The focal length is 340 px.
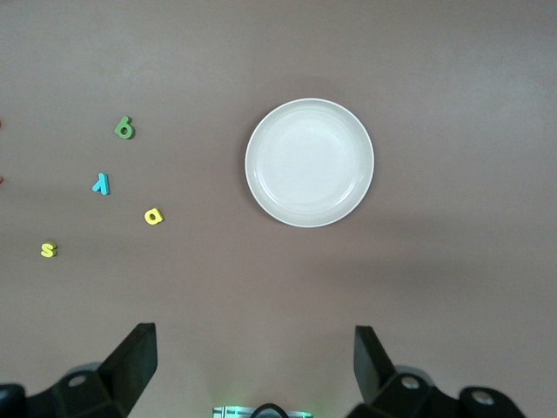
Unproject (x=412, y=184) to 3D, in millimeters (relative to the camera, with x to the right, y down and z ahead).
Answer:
(217, -43, 551)

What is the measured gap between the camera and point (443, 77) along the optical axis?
51.3 centimetres

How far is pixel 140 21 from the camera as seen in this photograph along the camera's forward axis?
0.491 m

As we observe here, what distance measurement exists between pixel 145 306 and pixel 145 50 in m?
0.428

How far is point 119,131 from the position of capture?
522 millimetres

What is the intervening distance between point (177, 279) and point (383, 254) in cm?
36.0

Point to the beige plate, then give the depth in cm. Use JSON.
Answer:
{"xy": [309, 163], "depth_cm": 53.9}

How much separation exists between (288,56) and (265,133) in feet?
0.393

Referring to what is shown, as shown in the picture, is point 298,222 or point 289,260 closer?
point 298,222

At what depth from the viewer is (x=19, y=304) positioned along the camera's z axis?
598 mm

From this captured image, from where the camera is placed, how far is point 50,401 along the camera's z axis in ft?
0.325

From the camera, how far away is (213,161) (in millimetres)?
541

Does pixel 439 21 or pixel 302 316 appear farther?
pixel 302 316

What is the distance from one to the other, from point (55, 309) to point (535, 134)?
2.858 ft

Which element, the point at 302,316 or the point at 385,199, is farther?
the point at 302,316

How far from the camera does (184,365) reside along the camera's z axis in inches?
24.85

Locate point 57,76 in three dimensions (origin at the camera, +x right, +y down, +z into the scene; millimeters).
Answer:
(-341, -205, 508)

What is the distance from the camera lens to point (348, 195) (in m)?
0.542
